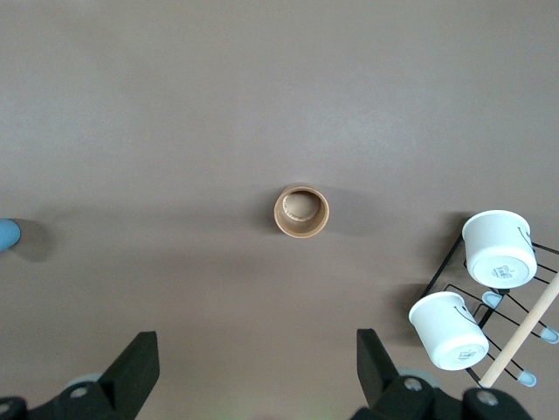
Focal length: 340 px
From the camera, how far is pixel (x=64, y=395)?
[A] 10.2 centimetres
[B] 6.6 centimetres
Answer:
A
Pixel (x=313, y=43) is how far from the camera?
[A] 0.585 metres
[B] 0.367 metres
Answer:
A
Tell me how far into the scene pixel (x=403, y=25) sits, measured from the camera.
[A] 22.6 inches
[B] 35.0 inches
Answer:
A
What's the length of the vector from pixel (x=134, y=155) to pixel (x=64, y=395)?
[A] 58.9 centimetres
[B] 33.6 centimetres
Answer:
A
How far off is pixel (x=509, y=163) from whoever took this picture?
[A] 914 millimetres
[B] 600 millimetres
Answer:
B
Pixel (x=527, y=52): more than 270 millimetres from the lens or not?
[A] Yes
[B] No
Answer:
A
